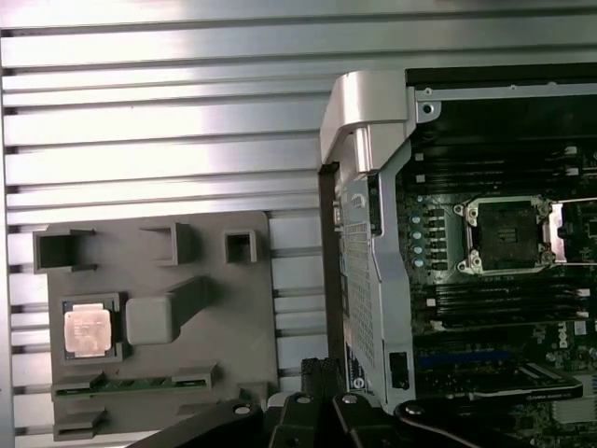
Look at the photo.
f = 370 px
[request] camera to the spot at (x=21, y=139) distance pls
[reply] That's 14.5 inches.
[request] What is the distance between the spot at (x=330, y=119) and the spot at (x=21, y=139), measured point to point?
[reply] My estimate is 12.7 inches.
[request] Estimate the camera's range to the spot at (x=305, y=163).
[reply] Estimated at 14.7 inches.
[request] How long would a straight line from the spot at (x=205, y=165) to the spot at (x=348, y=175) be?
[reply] Best guess: 6.2 inches.
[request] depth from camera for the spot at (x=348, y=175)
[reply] Close to 11.3 inches.
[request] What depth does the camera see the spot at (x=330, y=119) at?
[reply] It's about 9.9 inches away.
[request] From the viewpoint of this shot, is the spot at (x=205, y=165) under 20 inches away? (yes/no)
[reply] yes
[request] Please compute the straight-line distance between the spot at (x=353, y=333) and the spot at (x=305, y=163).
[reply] Around 6.8 inches.
